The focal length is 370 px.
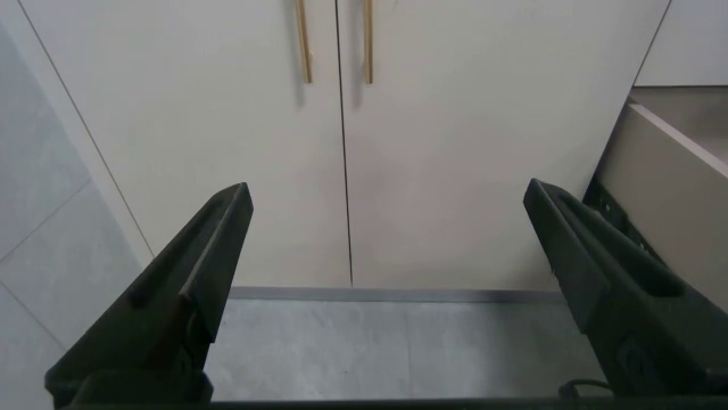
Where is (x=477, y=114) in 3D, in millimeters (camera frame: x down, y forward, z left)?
(-143, 553, -173)

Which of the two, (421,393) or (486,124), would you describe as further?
(421,393)

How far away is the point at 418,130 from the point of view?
0.57 m

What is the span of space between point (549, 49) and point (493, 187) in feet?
0.76

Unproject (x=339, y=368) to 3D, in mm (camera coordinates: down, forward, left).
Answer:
(344, 800, 49)

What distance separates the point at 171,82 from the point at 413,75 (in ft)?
1.14

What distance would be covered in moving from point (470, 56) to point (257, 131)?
0.33 meters

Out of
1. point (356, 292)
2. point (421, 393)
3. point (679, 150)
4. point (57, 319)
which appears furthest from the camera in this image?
point (356, 292)

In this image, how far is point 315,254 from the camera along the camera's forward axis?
2.497ft

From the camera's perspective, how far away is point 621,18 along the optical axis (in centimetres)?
46.3

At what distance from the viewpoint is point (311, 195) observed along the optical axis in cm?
66.0

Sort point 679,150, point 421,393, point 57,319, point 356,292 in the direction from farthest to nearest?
point 356,292
point 421,393
point 57,319
point 679,150

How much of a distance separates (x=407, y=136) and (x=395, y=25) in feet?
0.54

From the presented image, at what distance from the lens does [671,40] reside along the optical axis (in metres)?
0.48

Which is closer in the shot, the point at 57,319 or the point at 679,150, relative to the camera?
the point at 679,150

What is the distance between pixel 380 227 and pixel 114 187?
484mm

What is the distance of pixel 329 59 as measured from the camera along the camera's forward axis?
505 mm

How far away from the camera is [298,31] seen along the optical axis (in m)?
0.47

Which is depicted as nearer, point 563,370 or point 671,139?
point 671,139

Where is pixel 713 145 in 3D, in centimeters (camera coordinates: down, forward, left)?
(-10.3, 57.4, -55.8)

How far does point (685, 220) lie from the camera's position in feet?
1.49

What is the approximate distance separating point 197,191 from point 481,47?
51.8cm

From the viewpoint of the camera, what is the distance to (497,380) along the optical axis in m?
0.77
